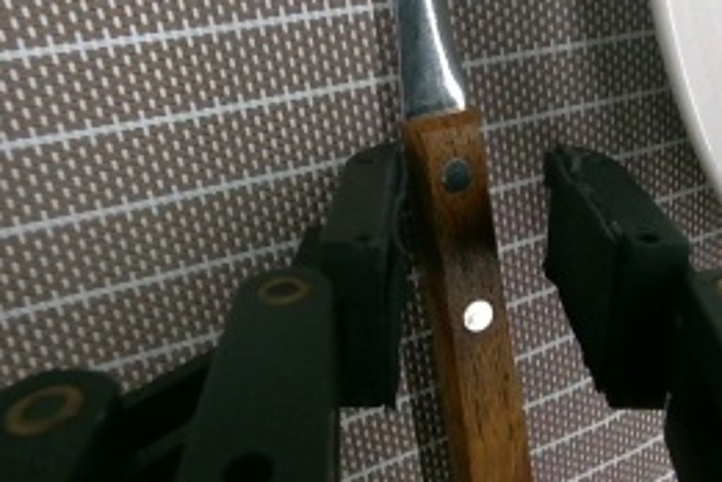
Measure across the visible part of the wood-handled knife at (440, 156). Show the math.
True span ≈ 1.1 cm
Edges: (408, 162), (481, 149)
Apparent span = √((481 − 408)² + (162 − 149)²) = 74 px
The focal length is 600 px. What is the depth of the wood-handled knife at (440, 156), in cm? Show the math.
Distance = focal length × true span ÷ apparent span = 600 × 1.1 ÷ 74 = 8.9 cm
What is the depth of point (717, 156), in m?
0.092
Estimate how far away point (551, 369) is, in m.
0.133
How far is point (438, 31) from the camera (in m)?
0.102
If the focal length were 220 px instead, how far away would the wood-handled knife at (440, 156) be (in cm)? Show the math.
Distance = focal length × true span ÷ apparent span = 220 × 1.1 ÷ 74 = 3.3 cm
